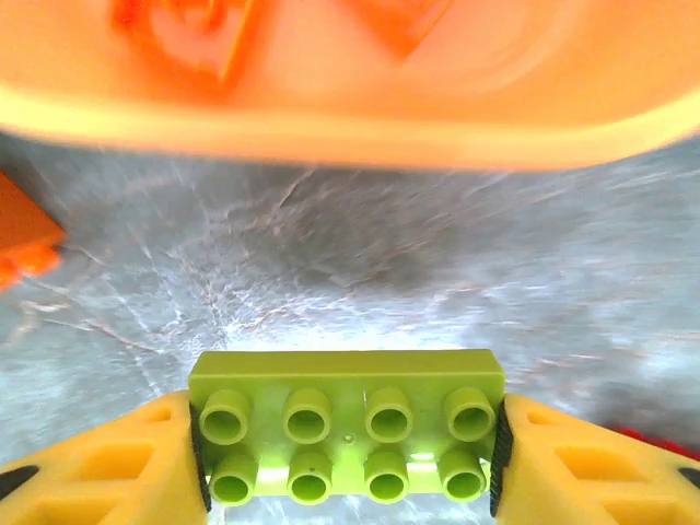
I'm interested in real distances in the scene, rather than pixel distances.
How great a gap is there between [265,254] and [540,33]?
10.0cm

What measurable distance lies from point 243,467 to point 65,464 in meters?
0.031

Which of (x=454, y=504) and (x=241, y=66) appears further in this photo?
(x=454, y=504)

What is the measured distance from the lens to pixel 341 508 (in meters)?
0.162

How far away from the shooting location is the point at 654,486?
0.059m

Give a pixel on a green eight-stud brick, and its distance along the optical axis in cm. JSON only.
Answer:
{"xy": [345, 378], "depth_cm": 8.2}

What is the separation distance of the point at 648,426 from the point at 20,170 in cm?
22.6

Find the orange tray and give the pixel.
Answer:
[328,120]

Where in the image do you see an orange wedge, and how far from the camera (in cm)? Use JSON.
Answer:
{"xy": [23, 235], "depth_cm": 11.9}

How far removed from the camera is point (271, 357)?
88mm

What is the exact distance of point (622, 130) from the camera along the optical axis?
62 millimetres

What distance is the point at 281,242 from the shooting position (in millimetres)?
134

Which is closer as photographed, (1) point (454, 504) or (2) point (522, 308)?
(2) point (522, 308)

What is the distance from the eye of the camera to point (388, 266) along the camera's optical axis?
13.6cm

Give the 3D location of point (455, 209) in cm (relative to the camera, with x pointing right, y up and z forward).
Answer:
(3.1, 1.5, 13.2)

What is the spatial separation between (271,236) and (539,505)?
0.322ft

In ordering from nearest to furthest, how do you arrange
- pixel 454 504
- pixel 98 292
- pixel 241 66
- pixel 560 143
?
pixel 560 143 < pixel 241 66 < pixel 98 292 < pixel 454 504

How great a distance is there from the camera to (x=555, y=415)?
8.1 cm

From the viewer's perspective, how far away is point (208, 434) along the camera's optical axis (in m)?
0.080

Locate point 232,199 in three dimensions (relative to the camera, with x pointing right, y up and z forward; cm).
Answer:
(-3.7, 1.8, 13.1)
